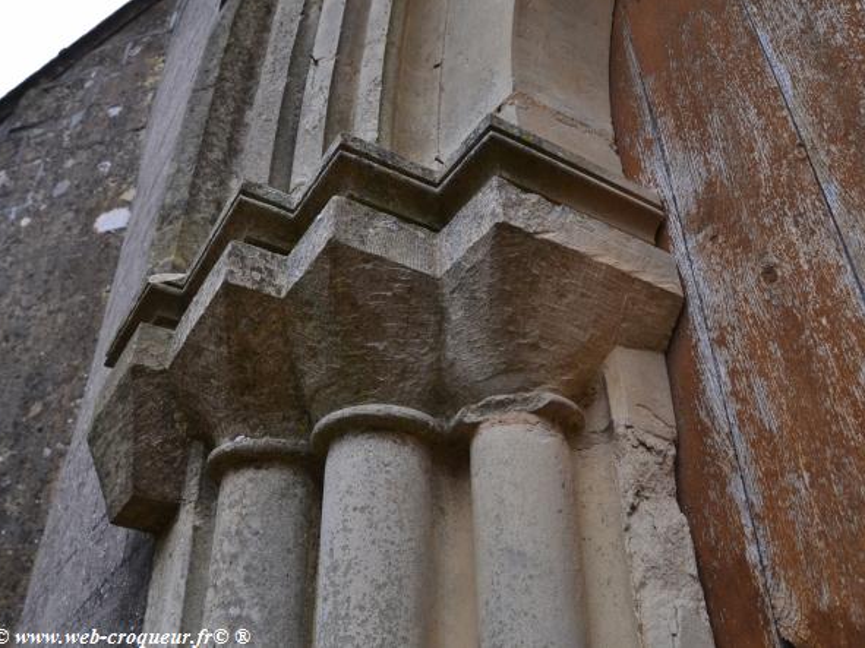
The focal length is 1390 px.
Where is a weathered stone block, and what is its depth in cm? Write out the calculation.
Location: (139, 438)
Opposite edges: (139, 528), (144, 325)
Apparent span = √((144 − 139)² + (528 − 325)²) = 203 px
Actual span ≈ 27.2 cm
Depth = focal length × actual span / apparent span = 1390 × 27.2 / 203 = 186.2 cm
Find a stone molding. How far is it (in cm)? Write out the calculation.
Location: (400, 199)
Opposite edges: (119, 326), (654, 195)
Apparent span = √((654 − 119)² + (326 − 195)²) = 551 px
Actual span ≈ 71.5 cm
Depth = focal length × actual span / apparent span = 1390 × 71.5 / 551 = 180.4 cm
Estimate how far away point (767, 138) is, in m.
1.741
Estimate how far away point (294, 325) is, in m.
1.755
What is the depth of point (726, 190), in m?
1.764
